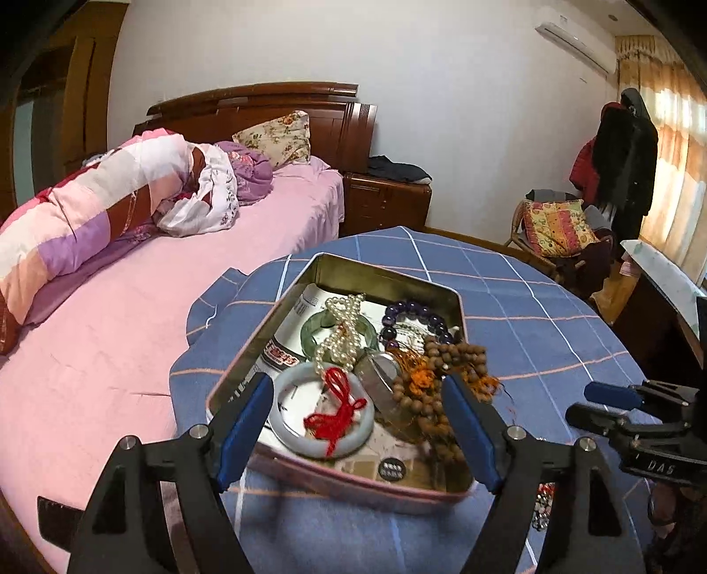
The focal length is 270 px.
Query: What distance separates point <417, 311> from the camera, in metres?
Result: 0.277 metres
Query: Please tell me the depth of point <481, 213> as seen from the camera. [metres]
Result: 1.950 metres
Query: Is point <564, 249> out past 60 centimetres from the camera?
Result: yep
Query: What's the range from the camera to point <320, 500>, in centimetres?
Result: 12.9 centimetres
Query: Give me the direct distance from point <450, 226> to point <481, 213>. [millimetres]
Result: 289 millimetres
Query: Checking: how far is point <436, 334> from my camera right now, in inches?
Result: 10.4 inches
